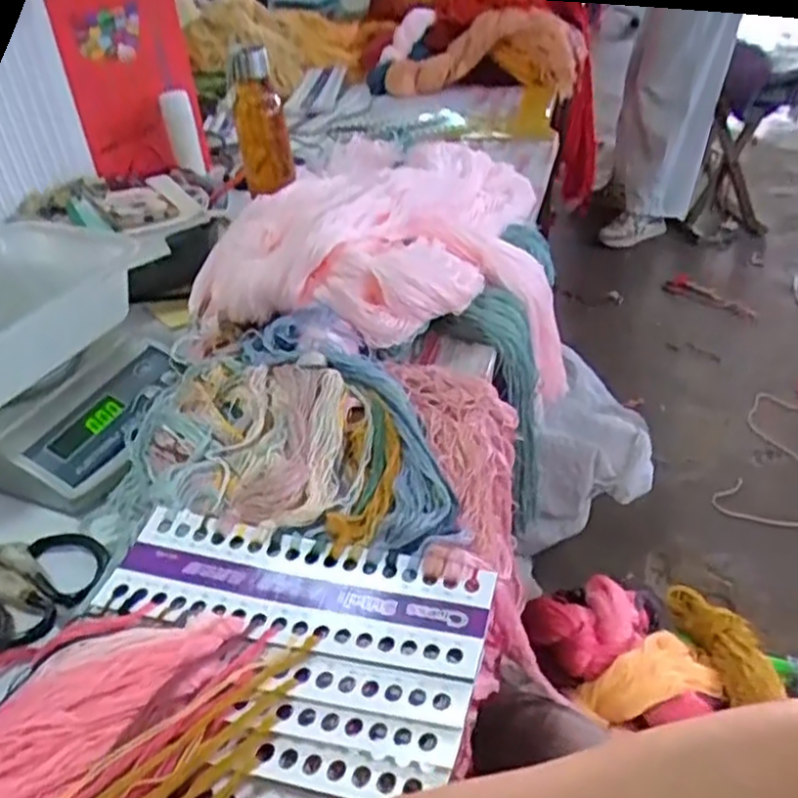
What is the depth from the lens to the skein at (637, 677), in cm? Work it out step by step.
Opposite edges: (575, 703), (710, 666)
Actual size across the line of sight ≈ 17.0 cm
Size in the image = √((710 - 575)² + (703 - 666)²) = 140 px
Focal length ≈ 750 px
Distance from the camera = focal length × actual size / size in the image = 750 × 17.0 / 140 = 91.1 cm
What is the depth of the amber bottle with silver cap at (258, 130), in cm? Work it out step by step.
Opposite edges: (244, 46), (274, 193)
Actual size across the line of sight ≈ 18.6 cm
Size in the image = √((274 - 244)² + (193 - 46)²) = 150 px
Distance from the camera = focal length × actual size / size in the image = 750 × 18.6 / 150 = 93.0 cm
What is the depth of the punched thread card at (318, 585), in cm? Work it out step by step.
Opposite edges: (122, 560), (487, 631)
Actual size across the line of sight ≈ 23.5 cm
Size in the image = √((487 - 122)² + (631 - 560)²) = 372 px
Distance from the camera = focal length × actual size / size in the image = 750 × 23.5 / 372 = 47.4 cm
